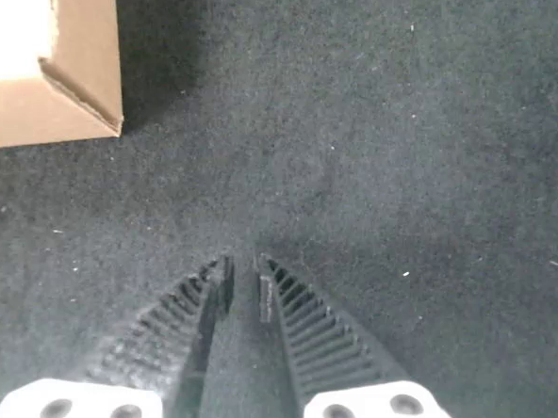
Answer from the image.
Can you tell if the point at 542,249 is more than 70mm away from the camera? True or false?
true
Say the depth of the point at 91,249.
143mm or so.
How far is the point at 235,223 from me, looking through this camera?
I'd say 144mm.
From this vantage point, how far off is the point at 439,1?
Somewhere near 150mm.
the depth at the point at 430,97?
I'd say 147mm.
